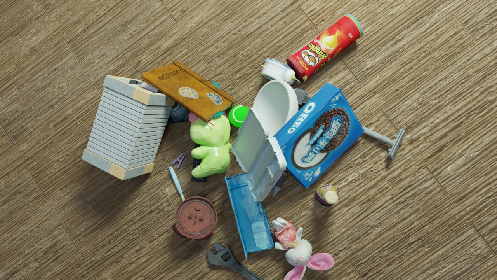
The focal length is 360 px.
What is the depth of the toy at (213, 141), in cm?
101.9
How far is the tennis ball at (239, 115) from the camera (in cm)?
105.4
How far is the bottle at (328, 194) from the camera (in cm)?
95.7
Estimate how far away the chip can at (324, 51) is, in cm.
103.3
